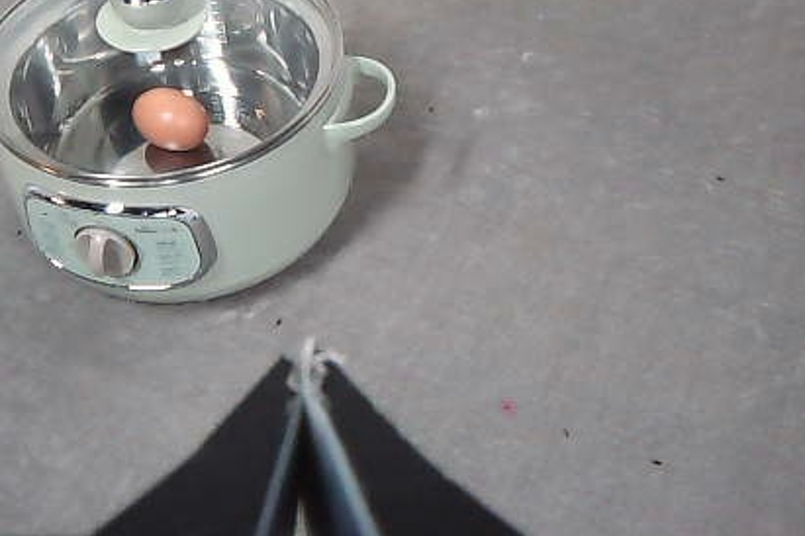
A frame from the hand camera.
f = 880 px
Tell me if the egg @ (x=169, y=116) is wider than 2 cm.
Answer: Yes.
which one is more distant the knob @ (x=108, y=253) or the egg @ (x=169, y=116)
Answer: The egg.
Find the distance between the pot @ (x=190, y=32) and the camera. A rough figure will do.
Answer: About 54 cm.
